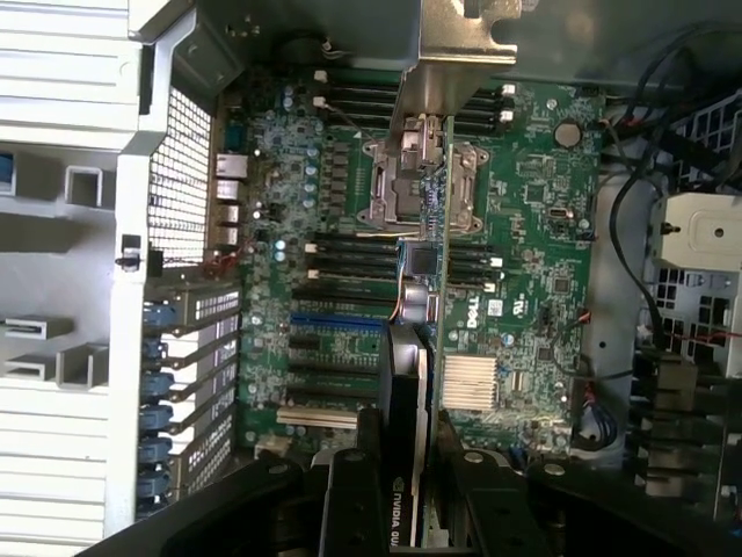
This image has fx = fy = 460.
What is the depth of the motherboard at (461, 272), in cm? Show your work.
Real size ≈ 28.7 cm
Endpoints: (240, 257), (587, 281)
Size in pixels = √((587 − 240)² + (281 − 257)²) = 348 px
Distance = focal length × real size ÷ size in pixels = 460 × 28.7 ÷ 348 = 37.9 cm
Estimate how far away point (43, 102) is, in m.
0.397
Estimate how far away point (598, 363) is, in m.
0.391
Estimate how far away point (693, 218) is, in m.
0.291
